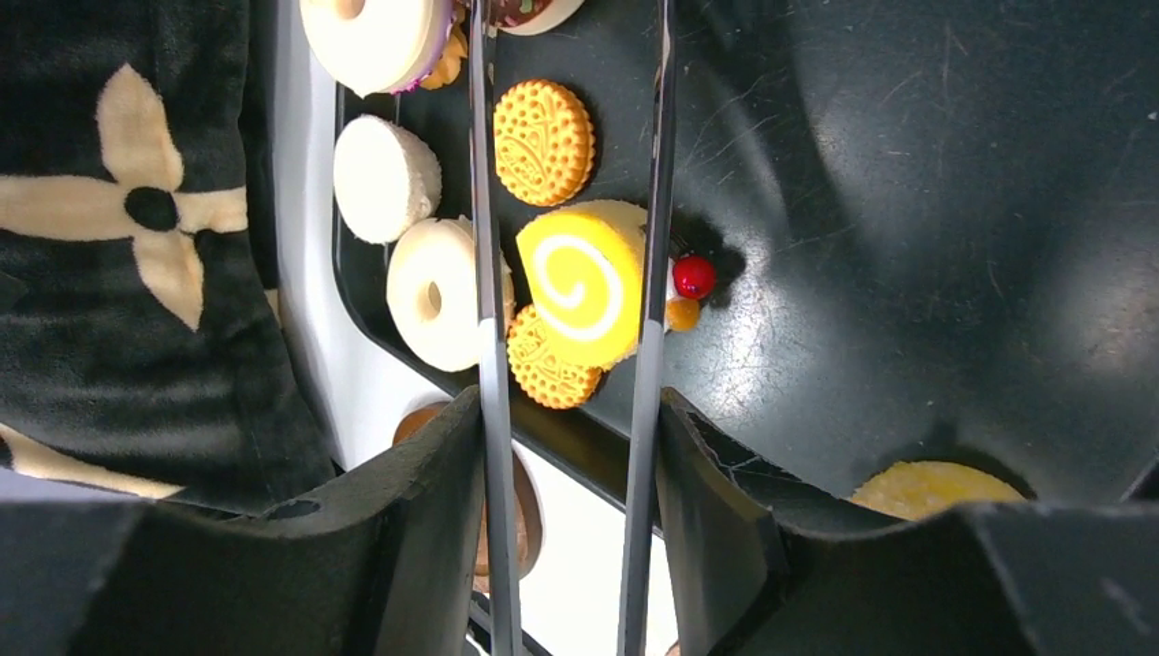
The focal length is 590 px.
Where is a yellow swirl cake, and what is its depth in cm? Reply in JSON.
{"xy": [581, 245], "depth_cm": 20.2}
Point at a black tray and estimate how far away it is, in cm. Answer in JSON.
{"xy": [919, 135], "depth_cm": 16.5}
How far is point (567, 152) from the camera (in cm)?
22.4
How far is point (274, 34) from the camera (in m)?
0.336
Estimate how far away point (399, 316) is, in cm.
27.9
